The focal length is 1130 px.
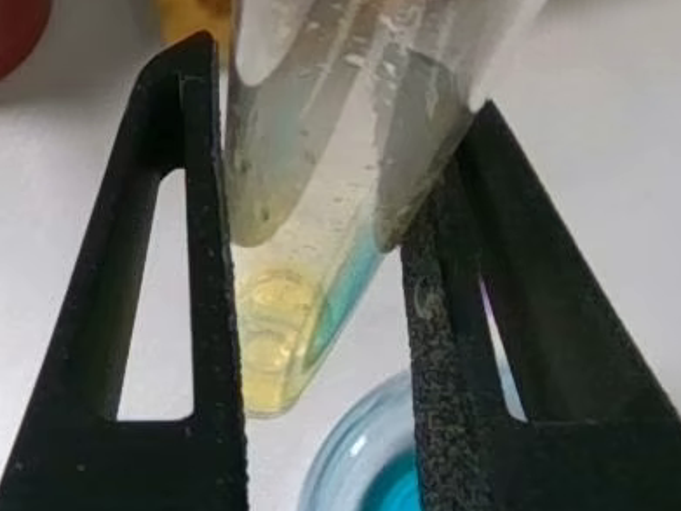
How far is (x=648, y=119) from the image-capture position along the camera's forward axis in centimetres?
35.2

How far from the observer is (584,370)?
0.296ft

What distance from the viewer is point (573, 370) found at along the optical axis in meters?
0.091

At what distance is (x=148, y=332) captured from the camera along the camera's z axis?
33.0 cm

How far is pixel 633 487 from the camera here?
0.081 meters

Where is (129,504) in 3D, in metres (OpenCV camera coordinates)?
(-0.015, 0.017, 0.078)

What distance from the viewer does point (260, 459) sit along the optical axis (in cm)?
32.4

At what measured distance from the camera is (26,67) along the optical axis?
350 mm

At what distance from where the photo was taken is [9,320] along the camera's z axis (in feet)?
1.084

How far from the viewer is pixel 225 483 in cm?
8.0
